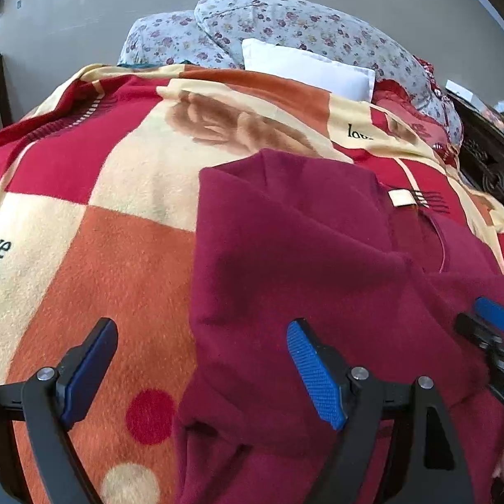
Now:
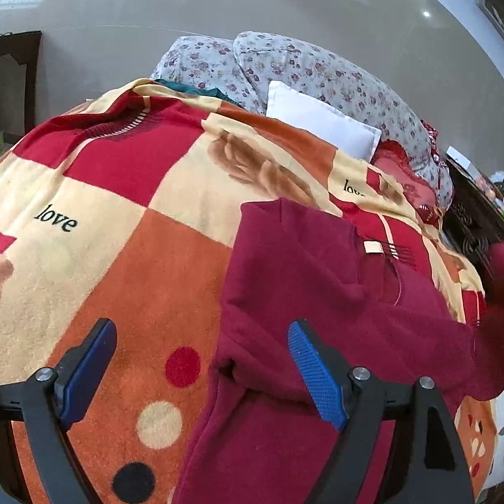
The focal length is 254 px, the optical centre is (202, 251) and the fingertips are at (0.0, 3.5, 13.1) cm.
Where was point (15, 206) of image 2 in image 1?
out of view
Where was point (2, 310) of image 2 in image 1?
out of view
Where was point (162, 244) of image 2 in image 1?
[108, 251]
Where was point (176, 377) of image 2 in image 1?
[144, 432]
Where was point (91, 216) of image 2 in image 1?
[26, 232]
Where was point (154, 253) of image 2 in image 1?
[98, 265]
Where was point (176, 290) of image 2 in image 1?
[130, 311]
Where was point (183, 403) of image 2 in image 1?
[157, 463]
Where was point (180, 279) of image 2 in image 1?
[134, 293]
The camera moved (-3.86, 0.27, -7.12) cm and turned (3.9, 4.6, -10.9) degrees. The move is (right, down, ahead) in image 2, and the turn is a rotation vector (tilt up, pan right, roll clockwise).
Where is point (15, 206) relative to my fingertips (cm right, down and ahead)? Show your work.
Same point in image 1: out of view, so can't triangulate
Depth by eye ≈ 21.7 cm
Right of the camera ≈ -20.3 cm
Down from the camera ≈ -4.9 cm
From the fingertips = (right, down, depth) − fingertips = (-20.3, -4.9, 21.7) − (0.0, 3.5, 13.1) = (-20.3, -8.4, 8.6) cm
If I closed now, would that point be between the fingertips? no
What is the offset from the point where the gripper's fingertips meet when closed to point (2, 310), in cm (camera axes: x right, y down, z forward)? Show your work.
Same point in image 1: out of view, so can't triangulate
Depth by eye ≈ 14.0 cm
Right of the camera ≈ -14.8 cm
Down from the camera ≈ 4.4 cm
From the fingertips = (right, down, depth) − fingertips = (-14.8, 4.4, 14.0) − (0.0, 3.5, 13.1) = (-14.8, 0.9, 0.9) cm
If I closed now, would that point be between the fingertips? no
